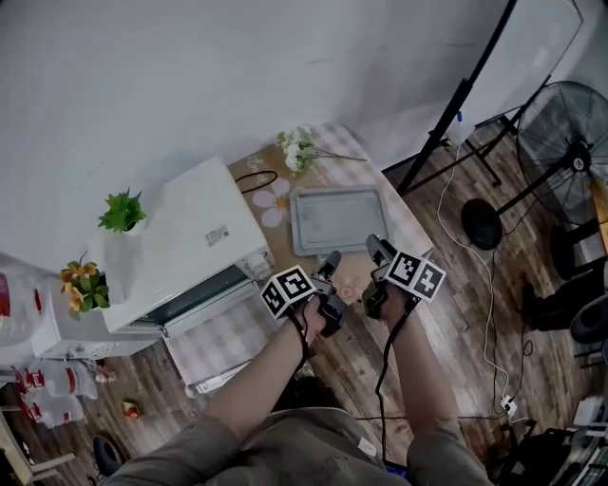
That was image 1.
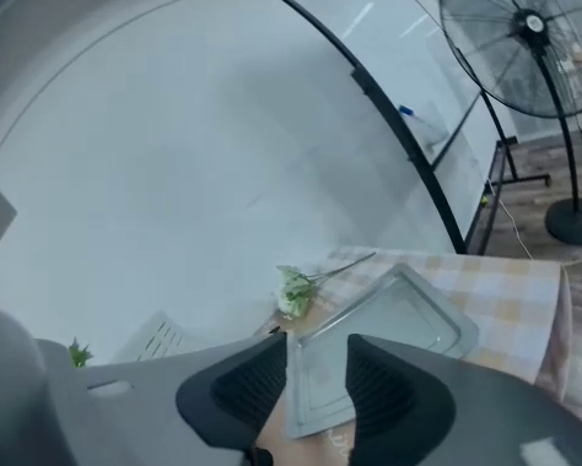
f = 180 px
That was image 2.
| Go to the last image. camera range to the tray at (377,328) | 26.2 centimetres |
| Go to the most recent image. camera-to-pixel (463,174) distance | 90.6 centimetres |
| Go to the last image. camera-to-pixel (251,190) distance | 57.9 centimetres |
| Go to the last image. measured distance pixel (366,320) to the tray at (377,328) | 3.1 centimetres |
